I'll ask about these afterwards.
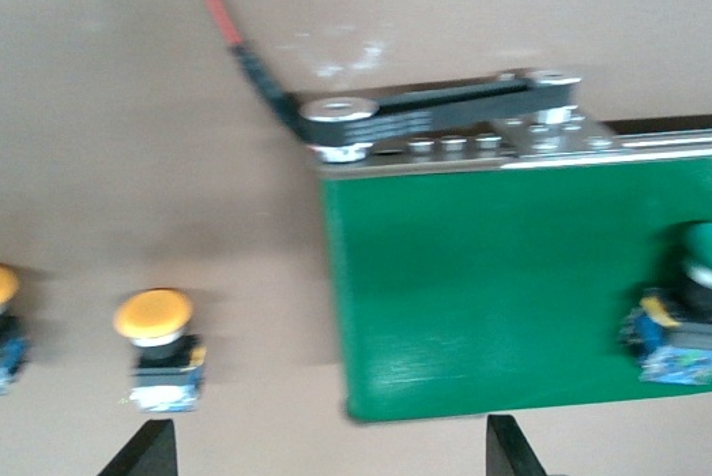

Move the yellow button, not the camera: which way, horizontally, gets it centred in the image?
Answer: Right.
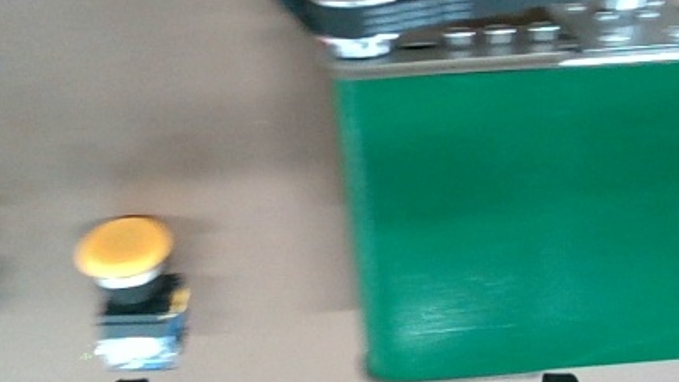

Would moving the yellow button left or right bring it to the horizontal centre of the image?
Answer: Right.
